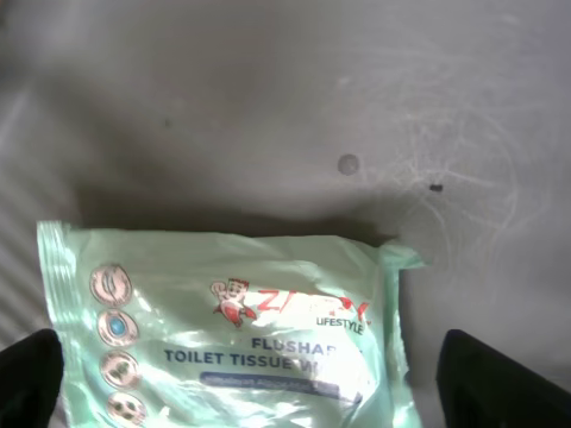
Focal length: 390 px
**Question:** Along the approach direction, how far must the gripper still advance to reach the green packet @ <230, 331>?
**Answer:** 1.8 centimeters

